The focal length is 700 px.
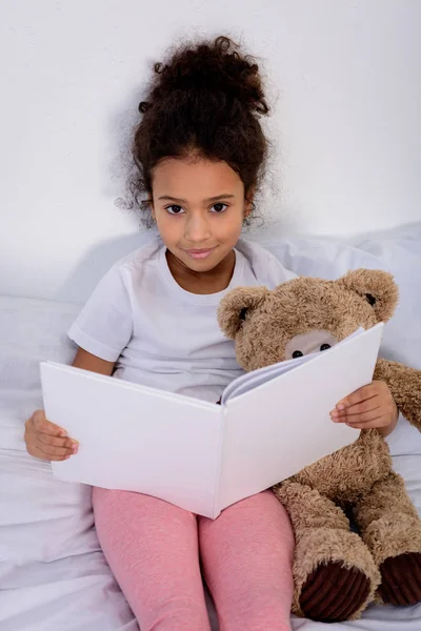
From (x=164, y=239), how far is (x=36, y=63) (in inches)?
16.5

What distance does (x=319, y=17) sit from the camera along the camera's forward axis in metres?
1.30

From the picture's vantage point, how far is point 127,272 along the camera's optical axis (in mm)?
1189

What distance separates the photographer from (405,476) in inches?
45.9

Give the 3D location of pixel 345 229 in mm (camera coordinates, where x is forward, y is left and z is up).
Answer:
(1470, -285, 181)

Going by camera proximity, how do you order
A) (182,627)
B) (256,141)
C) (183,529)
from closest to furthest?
(182,627) → (183,529) → (256,141)

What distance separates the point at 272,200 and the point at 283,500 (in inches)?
24.8

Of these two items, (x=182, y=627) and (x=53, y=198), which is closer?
(x=182, y=627)

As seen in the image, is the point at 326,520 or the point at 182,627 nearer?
the point at 182,627

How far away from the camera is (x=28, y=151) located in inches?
51.3

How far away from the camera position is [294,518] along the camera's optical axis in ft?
3.27

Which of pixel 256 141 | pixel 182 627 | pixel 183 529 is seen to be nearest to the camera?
pixel 182 627

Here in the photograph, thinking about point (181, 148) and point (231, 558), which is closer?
point (231, 558)

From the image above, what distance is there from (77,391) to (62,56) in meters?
0.69

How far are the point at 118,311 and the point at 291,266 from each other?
0.37 metres

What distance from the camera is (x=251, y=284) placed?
124cm

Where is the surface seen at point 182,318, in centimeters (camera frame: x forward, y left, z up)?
(119, 5, 0)

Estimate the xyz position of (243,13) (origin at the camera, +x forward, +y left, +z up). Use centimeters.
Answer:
(127, -6, 55)

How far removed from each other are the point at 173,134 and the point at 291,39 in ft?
1.23

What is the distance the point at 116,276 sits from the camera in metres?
1.19

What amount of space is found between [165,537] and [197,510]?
0.22 feet

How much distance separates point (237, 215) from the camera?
3.72 feet

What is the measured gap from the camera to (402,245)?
1391 mm
